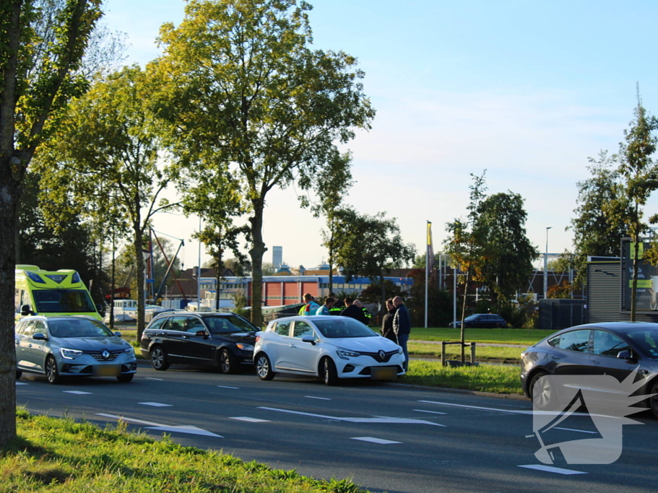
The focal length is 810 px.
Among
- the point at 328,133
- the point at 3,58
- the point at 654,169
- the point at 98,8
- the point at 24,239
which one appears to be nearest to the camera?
the point at 3,58

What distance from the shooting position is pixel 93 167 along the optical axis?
1099 inches

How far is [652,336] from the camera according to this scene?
12.3m

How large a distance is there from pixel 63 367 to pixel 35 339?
4.79ft

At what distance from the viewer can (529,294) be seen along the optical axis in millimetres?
73696

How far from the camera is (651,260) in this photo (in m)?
24.6

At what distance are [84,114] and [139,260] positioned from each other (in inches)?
213

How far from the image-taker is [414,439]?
1006 centimetres

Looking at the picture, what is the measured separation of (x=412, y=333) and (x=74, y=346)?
28001mm

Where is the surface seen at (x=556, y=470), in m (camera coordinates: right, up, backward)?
(2.29, -2.25, -8.12)

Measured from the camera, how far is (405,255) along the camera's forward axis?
57.8m

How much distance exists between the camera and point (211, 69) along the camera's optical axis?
1032 inches

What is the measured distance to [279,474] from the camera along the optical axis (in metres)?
7.15

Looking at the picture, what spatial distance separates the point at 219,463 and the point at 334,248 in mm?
44181

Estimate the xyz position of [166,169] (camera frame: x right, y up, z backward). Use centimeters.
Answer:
(-573, 270, -2843)

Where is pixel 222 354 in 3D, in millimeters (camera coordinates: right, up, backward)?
(-2760, -2778, -20827)

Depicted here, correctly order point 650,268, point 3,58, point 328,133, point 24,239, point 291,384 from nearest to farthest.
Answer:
point 3,58 < point 291,384 < point 328,133 < point 650,268 < point 24,239

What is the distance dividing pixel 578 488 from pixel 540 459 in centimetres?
145

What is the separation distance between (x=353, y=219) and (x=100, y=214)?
24945 millimetres

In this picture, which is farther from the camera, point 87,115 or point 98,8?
point 87,115

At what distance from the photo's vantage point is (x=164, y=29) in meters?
26.7

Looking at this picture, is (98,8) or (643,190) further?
(643,190)

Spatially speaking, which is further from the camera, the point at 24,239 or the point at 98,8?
the point at 24,239
